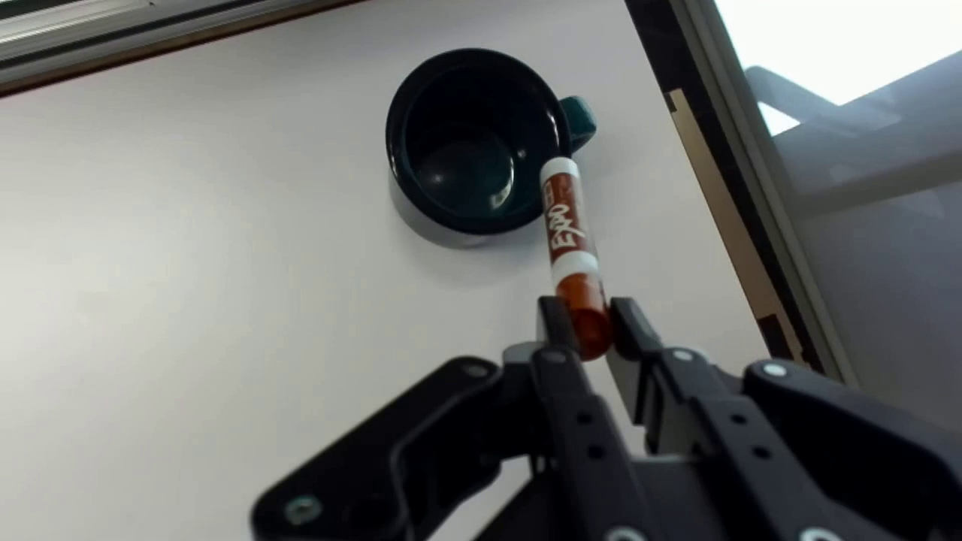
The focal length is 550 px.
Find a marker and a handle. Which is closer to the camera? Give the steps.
Marker: pixel (564, 217), depth ≈ 19.5 cm
Handle: pixel (579, 124), depth ≈ 34.4 cm
Comparison: 19.5 < 34.4
Answer: marker
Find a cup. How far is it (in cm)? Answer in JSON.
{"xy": [397, 151], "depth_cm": 29.1}
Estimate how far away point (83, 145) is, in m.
0.34
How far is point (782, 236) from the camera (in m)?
1.25
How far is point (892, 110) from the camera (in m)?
0.96
